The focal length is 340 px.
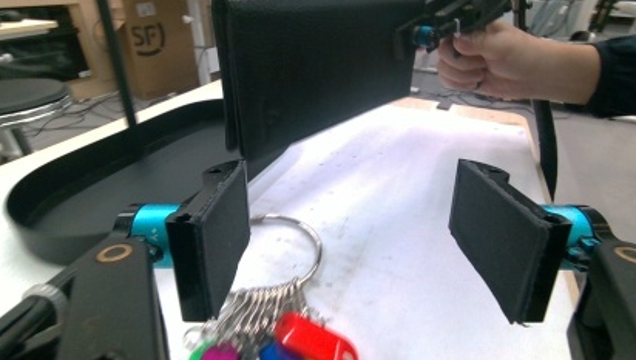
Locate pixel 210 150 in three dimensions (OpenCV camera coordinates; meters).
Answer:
(-0.126, -0.034, 0.392)

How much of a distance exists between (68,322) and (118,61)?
34.0cm

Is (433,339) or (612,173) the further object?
(612,173)

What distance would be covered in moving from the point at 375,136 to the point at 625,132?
2.840 meters

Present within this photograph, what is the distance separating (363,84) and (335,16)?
60 millimetres

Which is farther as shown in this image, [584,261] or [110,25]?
[110,25]

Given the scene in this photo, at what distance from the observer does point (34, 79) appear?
1014mm

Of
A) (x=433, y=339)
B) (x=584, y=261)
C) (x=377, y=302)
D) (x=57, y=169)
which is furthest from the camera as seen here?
(x=57, y=169)

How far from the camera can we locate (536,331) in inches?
7.87

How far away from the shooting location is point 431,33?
0.890ft

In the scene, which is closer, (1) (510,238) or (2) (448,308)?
(1) (510,238)

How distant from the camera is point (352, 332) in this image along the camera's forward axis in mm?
195

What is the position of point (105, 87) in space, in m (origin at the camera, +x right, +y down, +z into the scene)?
(-1.552, -0.678, 2.429)

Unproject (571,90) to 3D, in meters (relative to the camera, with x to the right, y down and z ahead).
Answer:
(0.270, -0.095, 0.350)

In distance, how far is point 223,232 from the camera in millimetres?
86

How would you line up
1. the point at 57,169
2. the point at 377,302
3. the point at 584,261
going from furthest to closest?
the point at 57,169 > the point at 377,302 > the point at 584,261

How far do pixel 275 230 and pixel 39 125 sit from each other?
2.354 metres

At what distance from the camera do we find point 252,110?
205mm

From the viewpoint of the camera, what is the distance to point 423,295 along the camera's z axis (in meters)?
0.220

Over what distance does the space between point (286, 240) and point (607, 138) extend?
9.245ft

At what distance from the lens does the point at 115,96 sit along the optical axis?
8.021 feet

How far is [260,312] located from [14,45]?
2.627 m

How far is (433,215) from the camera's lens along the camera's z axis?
295 millimetres
